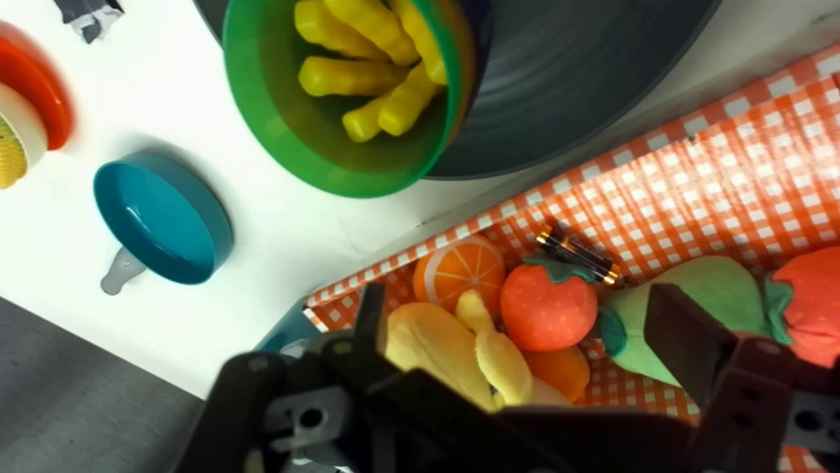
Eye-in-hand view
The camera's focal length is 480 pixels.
Question: If the arm must grab whichever item is horizontally nearer the left edge of the image, which does it take, the green cup or the orange slice toy seen at (x=473, y=269)? Format: JSON
Answer: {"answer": "the green cup"}

Question: Which direction should the battery seen at (x=577, y=254) be pushed, away from the camera or toward the camera, so it ends up the same distance from the lens as the green cup? Format: JSON
Answer: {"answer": "toward the camera"}

Question: Measuring distance in pixels from the image's bottom edge, which of the green cup or the orange slice toy seen at (x=473, y=269) is closer? Format: JSON
Answer: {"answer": "the orange slice toy"}

Question: Sweeping your eyes across this photo in one direction, from which side, left or right, should you start so that the orange slice toy seen at (x=473, y=269) is seen before the green cup? Format: JSON
Answer: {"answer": "right"}

Question: If a portrait-mode effect kept the foreground crisp and blurred the background, which of the orange slice toy seen at (x=473, y=269) or the green cup would end up blurrier? Format: JSON
Answer: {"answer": "the orange slice toy"}

